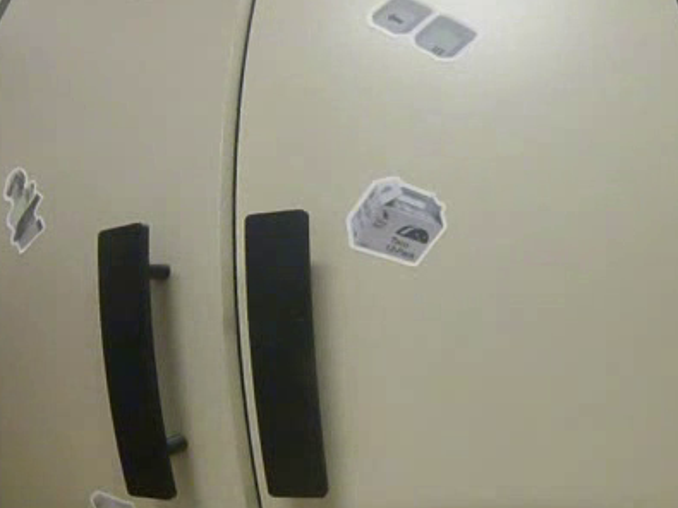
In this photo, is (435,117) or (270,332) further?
(435,117)

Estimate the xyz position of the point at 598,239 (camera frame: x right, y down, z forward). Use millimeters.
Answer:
(125, -12, 248)

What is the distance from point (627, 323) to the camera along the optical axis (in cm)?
23.9

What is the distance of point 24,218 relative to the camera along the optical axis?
0.990 ft

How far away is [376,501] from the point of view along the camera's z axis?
0.245 m

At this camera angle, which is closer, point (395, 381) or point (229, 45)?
point (395, 381)

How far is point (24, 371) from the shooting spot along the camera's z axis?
11.42 inches

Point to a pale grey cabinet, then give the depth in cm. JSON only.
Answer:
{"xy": [333, 313], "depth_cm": 26.2}

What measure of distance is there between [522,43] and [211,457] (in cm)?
29.7

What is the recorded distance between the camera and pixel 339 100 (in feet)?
0.914

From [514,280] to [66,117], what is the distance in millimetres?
287

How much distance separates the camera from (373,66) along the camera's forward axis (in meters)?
0.280

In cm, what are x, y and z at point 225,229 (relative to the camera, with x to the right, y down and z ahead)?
(-5.8, -1.6, 27.7)

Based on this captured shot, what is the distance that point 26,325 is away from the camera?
29.3 cm

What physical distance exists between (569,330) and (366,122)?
15.6 centimetres

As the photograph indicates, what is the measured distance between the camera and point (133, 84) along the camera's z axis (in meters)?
0.299

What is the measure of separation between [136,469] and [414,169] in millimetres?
216
